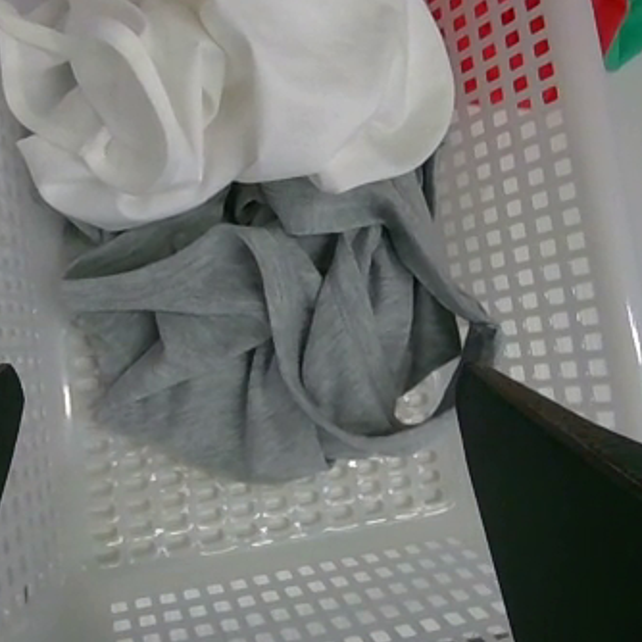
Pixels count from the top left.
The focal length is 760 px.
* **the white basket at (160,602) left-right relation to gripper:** left
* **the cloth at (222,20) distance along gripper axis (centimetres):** 14
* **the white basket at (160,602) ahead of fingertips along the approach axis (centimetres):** 2
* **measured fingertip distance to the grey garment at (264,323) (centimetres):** 17
